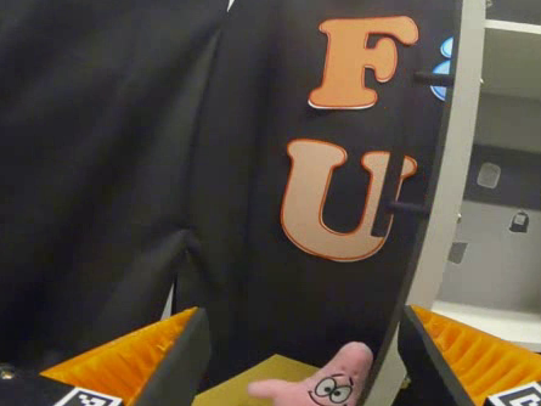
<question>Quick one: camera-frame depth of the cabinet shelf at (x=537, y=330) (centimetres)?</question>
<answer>42.2 cm.</answer>
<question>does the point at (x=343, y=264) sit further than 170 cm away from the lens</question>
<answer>No.</answer>
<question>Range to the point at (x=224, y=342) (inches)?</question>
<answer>41.9 in.</answer>
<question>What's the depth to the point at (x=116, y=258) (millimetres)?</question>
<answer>798 mm.</answer>
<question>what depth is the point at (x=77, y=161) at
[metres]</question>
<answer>0.668 m.</answer>
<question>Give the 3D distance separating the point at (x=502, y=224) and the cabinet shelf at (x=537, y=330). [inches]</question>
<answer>9.7 in.</answer>
